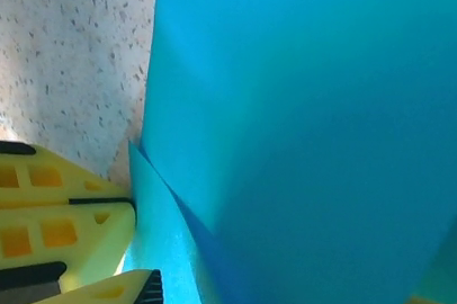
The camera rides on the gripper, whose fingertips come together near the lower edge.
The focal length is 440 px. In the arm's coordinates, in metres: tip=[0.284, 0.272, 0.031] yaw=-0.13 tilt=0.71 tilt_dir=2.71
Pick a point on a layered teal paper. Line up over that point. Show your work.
Layered teal paper: at (359, 10)
Where the gripper would land: (284, 250)
Gap right in the image ≈ 0.016 m
Gap up in the image ≈ 0.057 m
Image right, in the arm's axes = (cos(yaw), sin(yaw)) = (cos(-0.13), sin(-0.13)) = (0.992, -0.130)
Image up, in the arm's axes = (-sin(yaw), cos(yaw)) = (0.130, 0.992)
Move = gap right × image right + gap up × image up = 0.016 × (0.992, -0.130) + 0.057 × (0.130, 0.992) = (0.023, 0.054) m
New position = tip + move = (0.284, 0.272) + (0.023, 0.054) = (0.307, 0.326) m
Length of the move = √(0.023² + 0.054²) = 0.059 m
Already lined up (within 0.02 m)? 0.059 ≥ 0.02, so no
